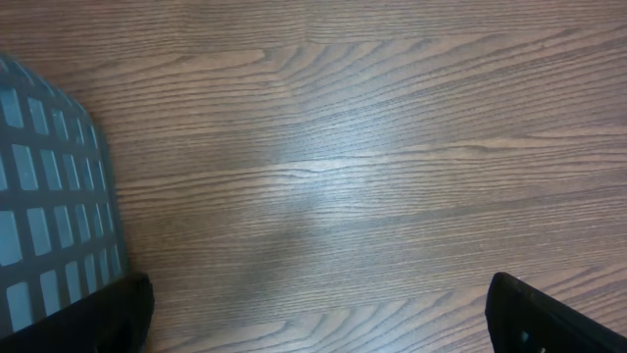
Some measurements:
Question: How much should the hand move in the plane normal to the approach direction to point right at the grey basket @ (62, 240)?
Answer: It's 15.8 centimeters to the left and 5.1 centimeters down.

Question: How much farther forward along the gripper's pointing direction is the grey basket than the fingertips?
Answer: Approx. 8.9 centimeters.

